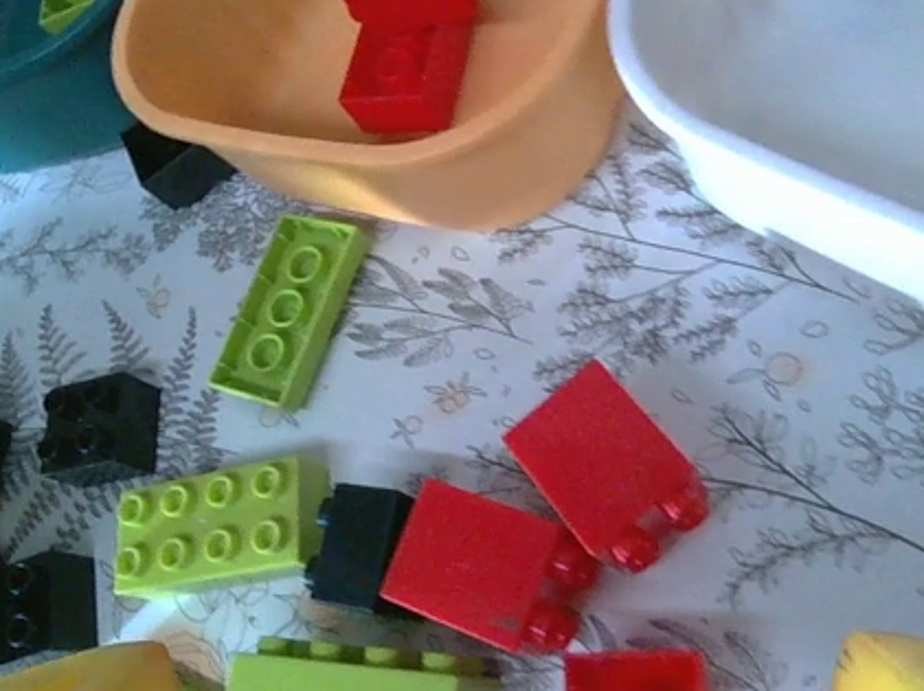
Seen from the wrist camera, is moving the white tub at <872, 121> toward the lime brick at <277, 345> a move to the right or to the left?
left
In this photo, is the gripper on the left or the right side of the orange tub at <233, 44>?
right
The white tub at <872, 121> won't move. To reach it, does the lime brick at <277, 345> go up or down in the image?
up
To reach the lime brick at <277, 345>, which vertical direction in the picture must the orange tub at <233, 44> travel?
down
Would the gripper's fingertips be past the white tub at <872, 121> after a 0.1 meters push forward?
nope
